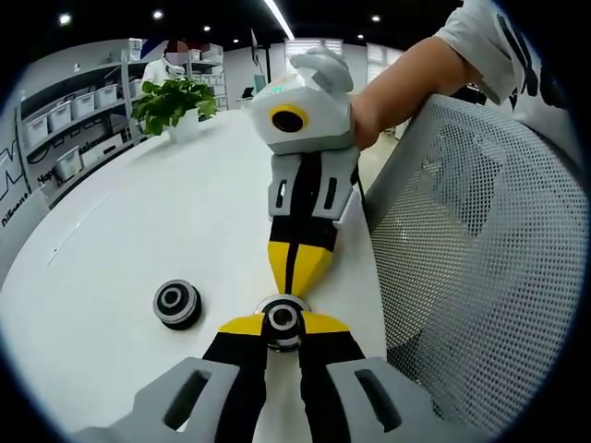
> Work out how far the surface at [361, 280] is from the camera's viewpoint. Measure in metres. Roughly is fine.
0.17
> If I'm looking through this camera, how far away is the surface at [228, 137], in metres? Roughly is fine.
0.61
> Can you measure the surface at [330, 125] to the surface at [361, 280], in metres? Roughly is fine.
0.13
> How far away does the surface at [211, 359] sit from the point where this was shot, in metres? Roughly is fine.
0.06
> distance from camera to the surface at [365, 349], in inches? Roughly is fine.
5
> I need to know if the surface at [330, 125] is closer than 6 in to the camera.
yes
